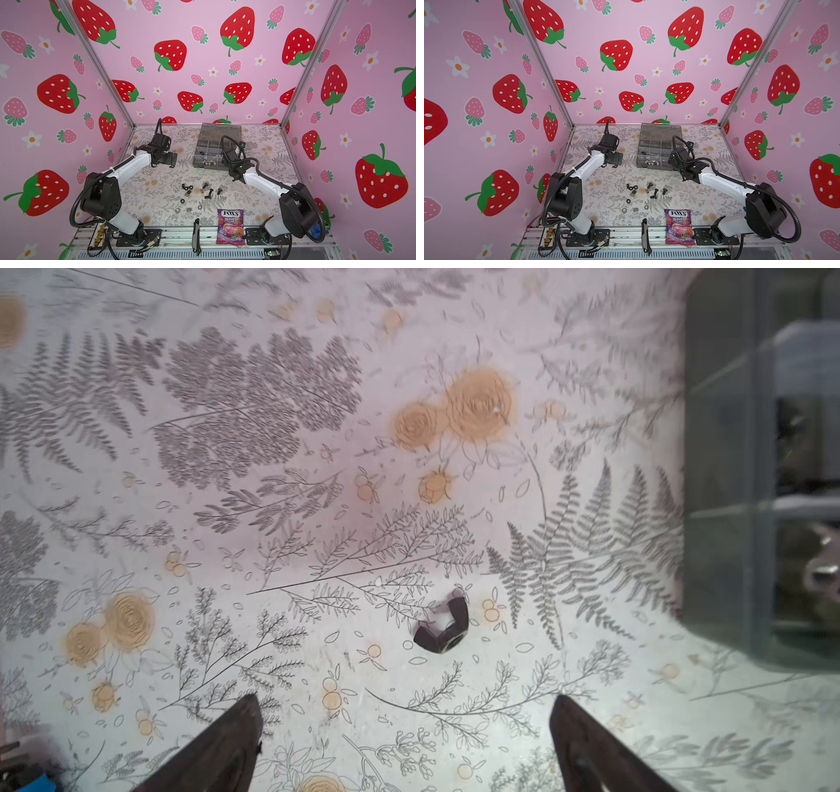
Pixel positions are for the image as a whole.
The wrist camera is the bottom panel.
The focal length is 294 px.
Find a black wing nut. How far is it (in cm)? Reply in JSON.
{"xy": [457, 624], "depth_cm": 17.3}
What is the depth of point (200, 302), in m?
0.210
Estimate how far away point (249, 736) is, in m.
0.085
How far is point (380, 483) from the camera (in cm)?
19.4
